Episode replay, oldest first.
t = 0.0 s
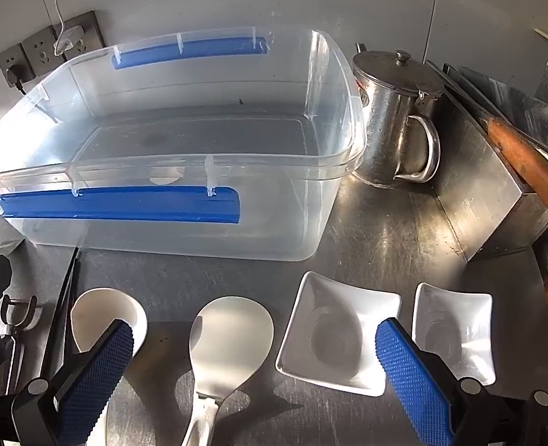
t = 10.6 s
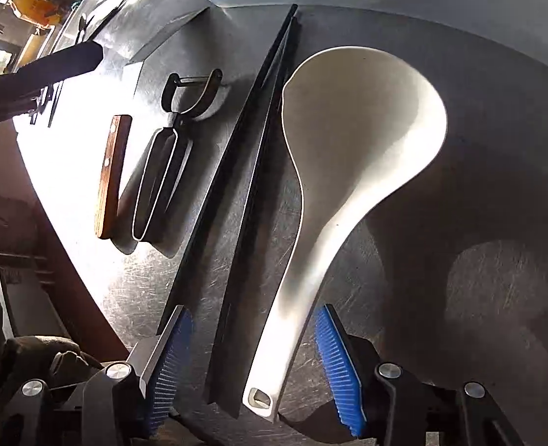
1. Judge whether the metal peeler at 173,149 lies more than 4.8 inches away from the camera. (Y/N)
Y.
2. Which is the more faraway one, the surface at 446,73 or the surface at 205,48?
The surface at 205,48.
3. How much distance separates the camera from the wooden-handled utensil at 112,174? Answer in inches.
7.5 inches.
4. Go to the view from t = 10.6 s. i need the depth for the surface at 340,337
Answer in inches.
3.7 inches.
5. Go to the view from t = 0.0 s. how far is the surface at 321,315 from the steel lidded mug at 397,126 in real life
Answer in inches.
7.6 inches.
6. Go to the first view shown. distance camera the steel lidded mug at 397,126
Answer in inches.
10.7 inches.
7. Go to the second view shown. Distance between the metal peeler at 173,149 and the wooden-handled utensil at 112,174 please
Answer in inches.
2.3 inches.
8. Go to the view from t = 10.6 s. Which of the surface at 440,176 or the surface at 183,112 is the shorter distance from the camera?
The surface at 440,176.
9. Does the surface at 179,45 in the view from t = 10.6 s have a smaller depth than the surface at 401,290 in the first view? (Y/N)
Y.
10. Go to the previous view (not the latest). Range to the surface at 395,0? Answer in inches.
11.3 inches.
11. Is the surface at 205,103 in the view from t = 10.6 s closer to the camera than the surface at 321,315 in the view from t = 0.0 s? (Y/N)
Y.
